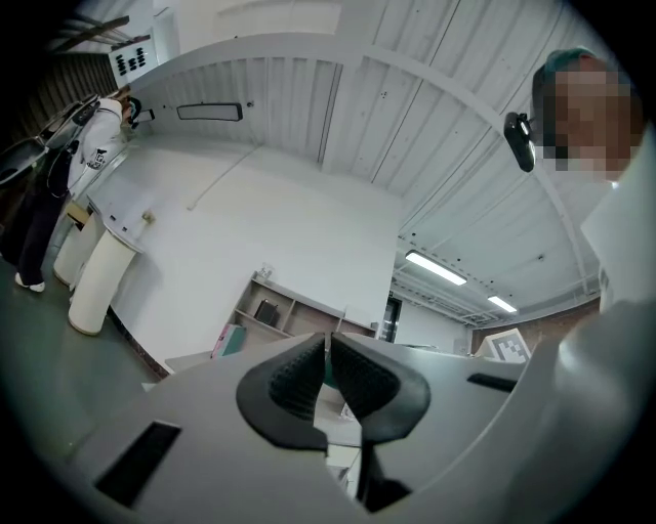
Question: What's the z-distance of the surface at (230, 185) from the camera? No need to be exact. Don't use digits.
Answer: one hundred thirty-nine centimetres

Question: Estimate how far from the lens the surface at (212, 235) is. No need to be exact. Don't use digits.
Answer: one hundred thirteen centimetres

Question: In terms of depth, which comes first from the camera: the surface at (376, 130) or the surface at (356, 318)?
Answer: the surface at (356, 318)

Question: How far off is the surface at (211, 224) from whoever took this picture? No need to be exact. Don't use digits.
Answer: one hundred seventeen centimetres

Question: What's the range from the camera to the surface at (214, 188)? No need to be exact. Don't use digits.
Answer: one hundred thirty-four centimetres

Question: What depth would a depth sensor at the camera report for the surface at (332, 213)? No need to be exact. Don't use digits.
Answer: one hundred forty-four centimetres

